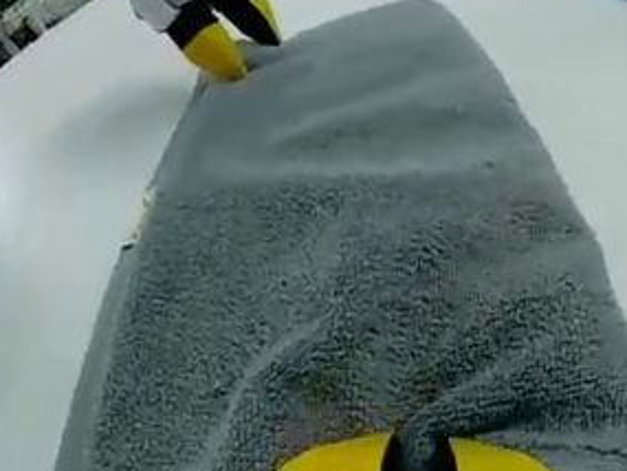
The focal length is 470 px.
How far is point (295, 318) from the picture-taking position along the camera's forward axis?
0.431 feet

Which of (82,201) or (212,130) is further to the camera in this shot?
(82,201)

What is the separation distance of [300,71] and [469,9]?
16.8cm

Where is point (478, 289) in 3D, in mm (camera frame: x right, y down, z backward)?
(44, 15, -119)

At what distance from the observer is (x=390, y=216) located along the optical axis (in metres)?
0.15

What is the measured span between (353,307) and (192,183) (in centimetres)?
9.8

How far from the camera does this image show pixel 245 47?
316 mm

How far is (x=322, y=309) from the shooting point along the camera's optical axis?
13.0cm

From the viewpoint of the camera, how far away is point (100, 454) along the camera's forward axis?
118 millimetres

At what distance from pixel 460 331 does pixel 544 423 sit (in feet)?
0.11

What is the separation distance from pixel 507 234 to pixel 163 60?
378 millimetres

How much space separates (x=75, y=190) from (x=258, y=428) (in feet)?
0.80

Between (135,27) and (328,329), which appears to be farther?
(135,27)

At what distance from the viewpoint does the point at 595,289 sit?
108 millimetres

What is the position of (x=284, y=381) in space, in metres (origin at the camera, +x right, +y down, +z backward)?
(-0.008, 0.037, -0.115)

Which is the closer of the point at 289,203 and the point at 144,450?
the point at 144,450

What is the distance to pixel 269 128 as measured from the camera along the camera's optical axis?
0.22m

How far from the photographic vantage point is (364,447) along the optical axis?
0.10 metres

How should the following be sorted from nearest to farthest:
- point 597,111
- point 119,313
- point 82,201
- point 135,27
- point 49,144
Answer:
point 119,313 → point 597,111 → point 82,201 → point 49,144 → point 135,27

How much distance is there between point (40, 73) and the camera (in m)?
0.55

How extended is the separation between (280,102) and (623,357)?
0.669ft

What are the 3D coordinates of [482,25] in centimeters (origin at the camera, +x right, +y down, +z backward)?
(12.1, -15.8, -30.3)

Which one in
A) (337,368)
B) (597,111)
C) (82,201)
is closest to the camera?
(337,368)
